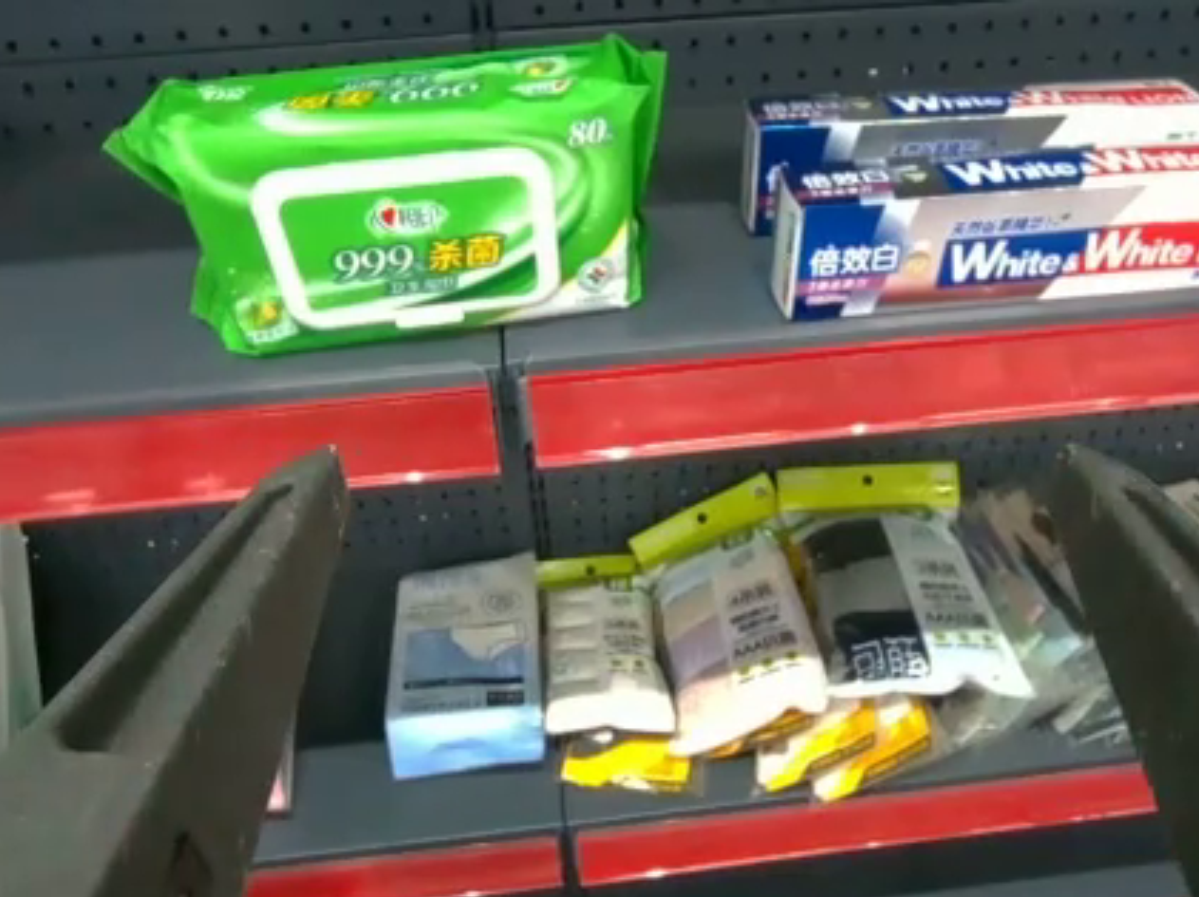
length of the green wipes pack: 19 centimetres.
the green wipes pack grasp width: 11 centimetres.
the green wipes pack depth value: 37 centimetres.
